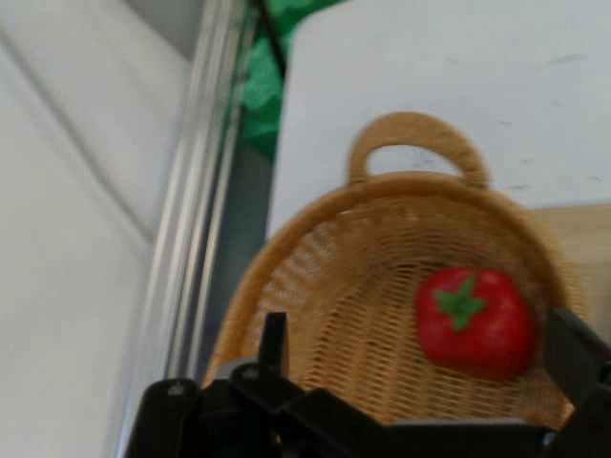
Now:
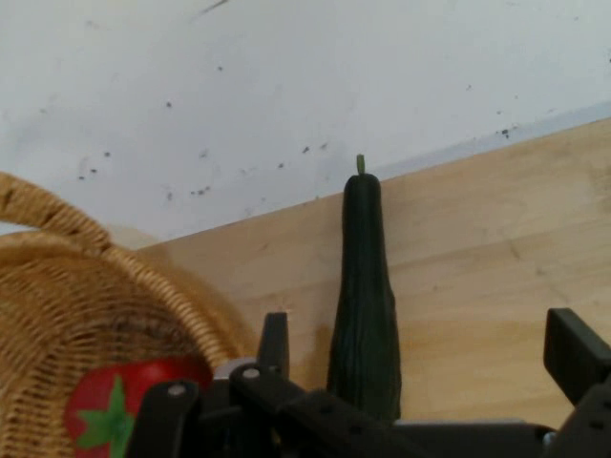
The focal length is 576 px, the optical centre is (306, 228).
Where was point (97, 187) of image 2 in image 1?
hidden
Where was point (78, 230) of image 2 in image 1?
[474, 168]
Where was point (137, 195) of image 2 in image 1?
hidden
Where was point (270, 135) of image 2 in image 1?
[590, 155]
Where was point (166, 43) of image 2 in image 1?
[512, 80]
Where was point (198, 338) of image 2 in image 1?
[549, 253]
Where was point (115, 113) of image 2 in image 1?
[456, 123]
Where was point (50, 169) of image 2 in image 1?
[393, 154]
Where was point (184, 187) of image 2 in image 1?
[504, 182]
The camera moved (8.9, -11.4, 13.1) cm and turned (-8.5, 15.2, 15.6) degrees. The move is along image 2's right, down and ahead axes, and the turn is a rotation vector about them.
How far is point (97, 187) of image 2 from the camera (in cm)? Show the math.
Same point in image 1: hidden, so can't triangulate
Depth ≈ 40.5 cm
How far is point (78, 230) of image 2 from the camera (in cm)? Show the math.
Same point in image 1: (474, 168)
Lens distortion: small
Without the rotation = (474, 168) rotated by (8.5, -15.2, -15.6) degrees = (287, 61)
Disparity in x = 287 - 78 = 209 px
Pixels from centre = 287 - 306 = -19 px
Depth = (focal length · move right - pixels from centre · move ahead) / disparity = (576 · 8.9 - (-19) · 13.1) / 209 = (5126.4 - (-248.9)) / 209 = 5375.3 / 209 = 25.7 cm
